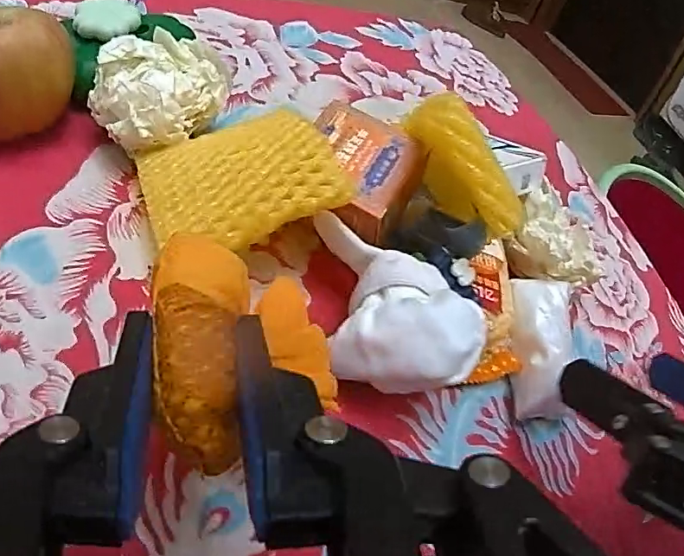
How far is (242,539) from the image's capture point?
158 millimetres

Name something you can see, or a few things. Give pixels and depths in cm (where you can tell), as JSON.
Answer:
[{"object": "yellow foam net", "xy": [242, 183]}, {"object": "white sock", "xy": [406, 320], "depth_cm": 17.6}, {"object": "orange box", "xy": [372, 156], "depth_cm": 21.6}, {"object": "apple", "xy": [3, 71], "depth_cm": 17.6}, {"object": "orange wrapper", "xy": [197, 354], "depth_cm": 11.2}]

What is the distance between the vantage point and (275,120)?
0.710 ft

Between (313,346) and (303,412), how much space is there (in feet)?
0.182

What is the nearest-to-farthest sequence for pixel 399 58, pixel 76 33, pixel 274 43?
1. pixel 76 33
2. pixel 274 43
3. pixel 399 58

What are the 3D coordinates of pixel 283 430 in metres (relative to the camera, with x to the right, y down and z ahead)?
(-0.008, 0.024, 0.082)

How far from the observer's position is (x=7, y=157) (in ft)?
0.681

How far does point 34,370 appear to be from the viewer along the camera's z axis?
0.160 meters

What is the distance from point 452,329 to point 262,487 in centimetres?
11.2

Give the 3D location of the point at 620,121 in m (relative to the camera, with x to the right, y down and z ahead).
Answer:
(1.369, -0.652, 2.211)

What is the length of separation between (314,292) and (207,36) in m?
0.212

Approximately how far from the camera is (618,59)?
239.8 cm

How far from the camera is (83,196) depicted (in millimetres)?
213

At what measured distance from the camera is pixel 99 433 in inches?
2.88

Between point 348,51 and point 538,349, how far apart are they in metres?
0.271

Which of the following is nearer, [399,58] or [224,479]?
[224,479]

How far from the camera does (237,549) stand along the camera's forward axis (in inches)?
6.10

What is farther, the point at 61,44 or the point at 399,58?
the point at 399,58
